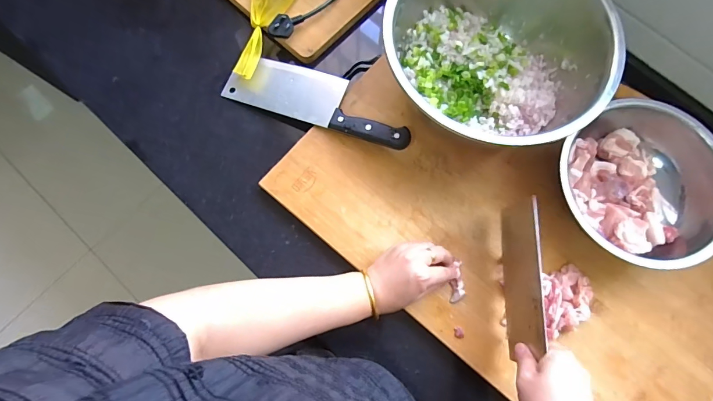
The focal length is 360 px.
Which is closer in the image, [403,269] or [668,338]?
[403,269]

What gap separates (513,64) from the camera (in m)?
0.482

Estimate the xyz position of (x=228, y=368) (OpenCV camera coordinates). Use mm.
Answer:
(-74, 98, 216)

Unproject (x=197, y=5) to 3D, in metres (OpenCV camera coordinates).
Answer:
(-0.250, -0.308, 0.579)

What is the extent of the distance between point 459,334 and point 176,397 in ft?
1.111

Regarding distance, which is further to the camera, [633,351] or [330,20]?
[330,20]

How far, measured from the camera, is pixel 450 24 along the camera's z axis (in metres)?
0.501

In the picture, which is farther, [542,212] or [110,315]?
[542,212]

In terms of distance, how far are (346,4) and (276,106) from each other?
0.627ft

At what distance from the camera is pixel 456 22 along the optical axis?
1.645 feet

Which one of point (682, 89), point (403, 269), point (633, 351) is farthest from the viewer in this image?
point (682, 89)

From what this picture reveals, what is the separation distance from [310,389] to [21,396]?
132mm

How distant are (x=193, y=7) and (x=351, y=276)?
1.614ft

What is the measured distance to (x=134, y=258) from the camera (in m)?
1.728

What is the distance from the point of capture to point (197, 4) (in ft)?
1.902

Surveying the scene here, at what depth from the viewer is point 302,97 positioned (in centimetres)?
51.9

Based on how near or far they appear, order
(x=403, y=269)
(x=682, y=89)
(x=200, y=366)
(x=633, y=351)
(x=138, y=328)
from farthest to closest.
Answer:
1. (x=682, y=89)
2. (x=633, y=351)
3. (x=403, y=269)
4. (x=138, y=328)
5. (x=200, y=366)

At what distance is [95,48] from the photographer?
54.5 centimetres

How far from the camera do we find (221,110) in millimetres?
533

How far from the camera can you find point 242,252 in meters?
0.486

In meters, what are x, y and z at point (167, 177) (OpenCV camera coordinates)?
(-0.260, -0.032, 0.510)

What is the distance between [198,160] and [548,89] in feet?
1.609

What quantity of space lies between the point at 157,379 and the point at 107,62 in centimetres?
53.5
